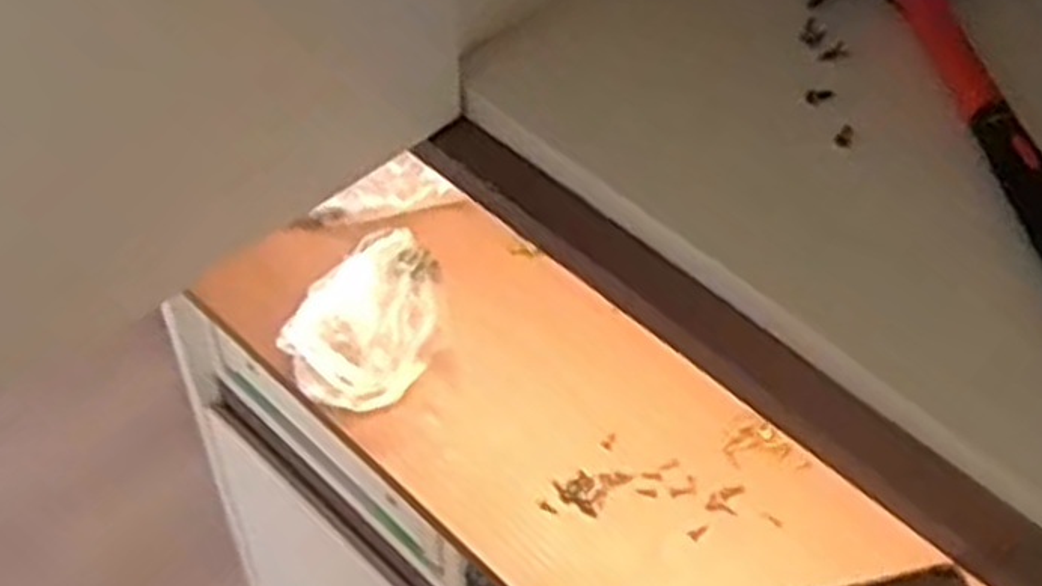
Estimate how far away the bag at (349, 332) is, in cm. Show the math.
Edge pixels: (301, 393), (434, 260)
Real span ≈ 14.7 cm
Apparent span = √((434 − 301)² + (393 − 260)²) = 188 px
Focal length ≈ 1190 px
Distance from the camera = focal length × real span / apparent span = 1190 × 14.7 / 188 = 93.0 cm
